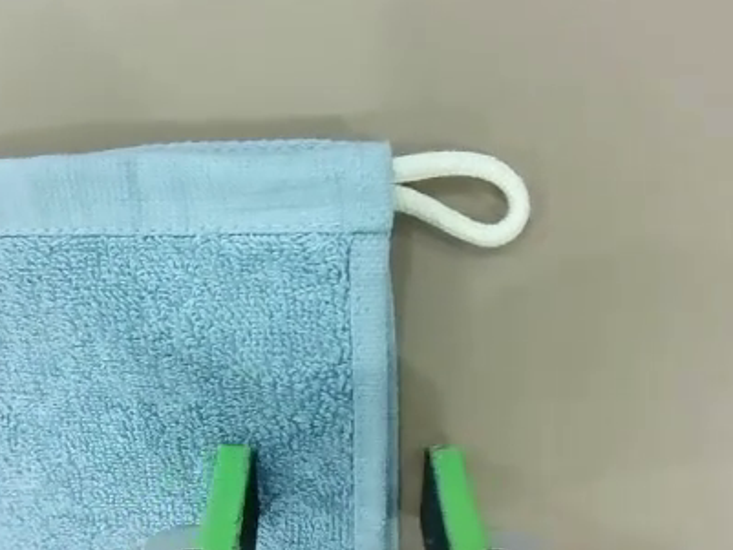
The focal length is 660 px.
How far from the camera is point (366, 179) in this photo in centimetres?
13.5

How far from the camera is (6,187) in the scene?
14.0cm

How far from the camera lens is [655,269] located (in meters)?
0.145

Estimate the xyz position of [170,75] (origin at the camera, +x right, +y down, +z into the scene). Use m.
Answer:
(-0.044, -0.045, 0.141)

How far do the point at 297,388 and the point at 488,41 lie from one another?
0.087m

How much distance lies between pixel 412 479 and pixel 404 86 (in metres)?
0.092

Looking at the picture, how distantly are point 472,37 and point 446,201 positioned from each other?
0.121ft

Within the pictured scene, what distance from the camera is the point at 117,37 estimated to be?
14.0 centimetres

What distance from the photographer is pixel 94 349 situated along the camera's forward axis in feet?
0.480

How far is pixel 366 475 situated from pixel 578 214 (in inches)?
2.98

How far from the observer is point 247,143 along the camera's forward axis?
13.8cm

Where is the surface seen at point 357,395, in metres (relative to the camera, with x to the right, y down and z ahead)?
(-0.002, 0.026, 0.144)

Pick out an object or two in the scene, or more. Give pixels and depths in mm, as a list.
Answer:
- towel (52, 340): 147 mm

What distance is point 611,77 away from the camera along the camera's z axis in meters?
0.138

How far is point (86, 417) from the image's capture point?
5.91 inches
